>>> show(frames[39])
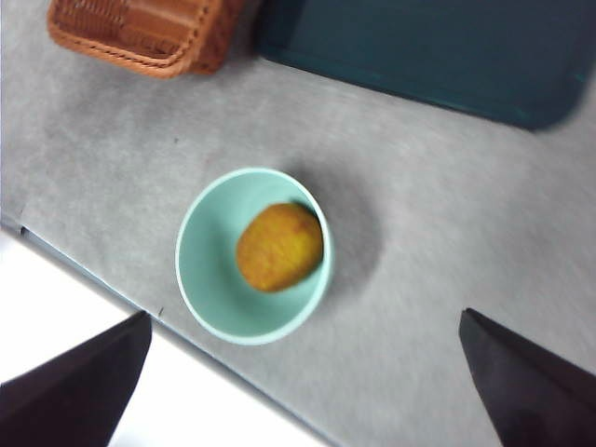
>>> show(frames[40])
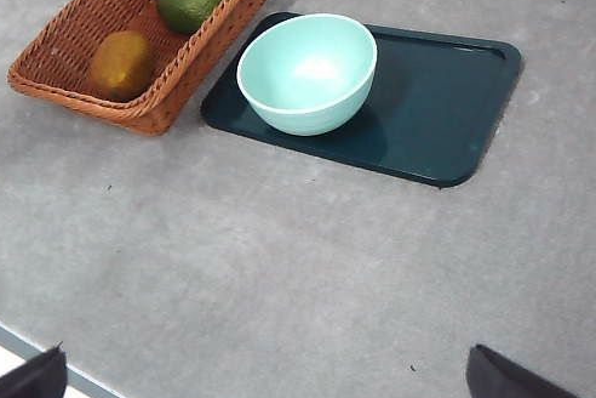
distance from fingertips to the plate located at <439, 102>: 410mm
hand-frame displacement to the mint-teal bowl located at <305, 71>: 37mm to the right, 27mm up and 430mm forward
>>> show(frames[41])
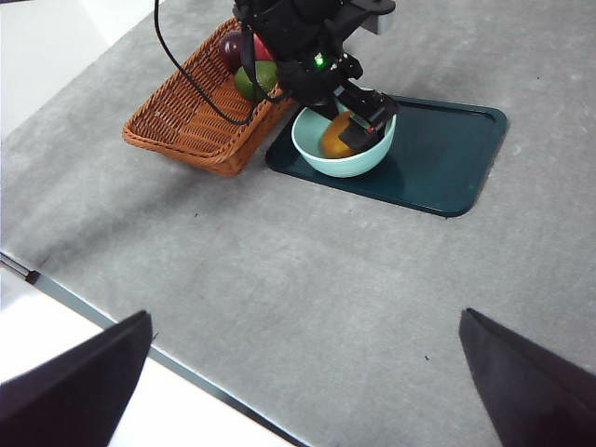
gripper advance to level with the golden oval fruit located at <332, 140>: 379mm
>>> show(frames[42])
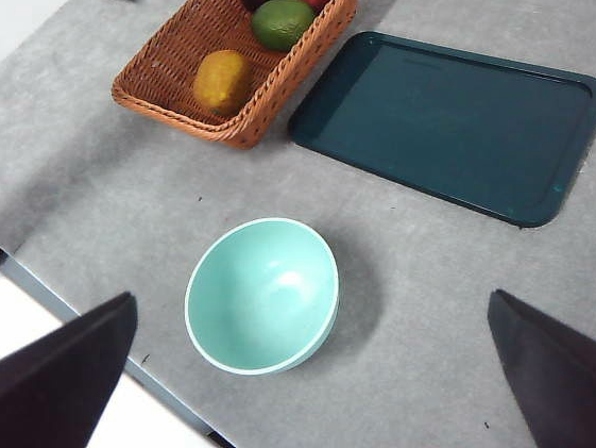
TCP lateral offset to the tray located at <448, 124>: 128mm to the right
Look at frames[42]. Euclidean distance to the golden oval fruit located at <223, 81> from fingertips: 416mm
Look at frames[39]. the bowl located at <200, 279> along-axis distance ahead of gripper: 177mm
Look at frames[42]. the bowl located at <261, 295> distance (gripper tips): 297mm
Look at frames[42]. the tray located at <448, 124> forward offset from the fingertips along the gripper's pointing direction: 338mm
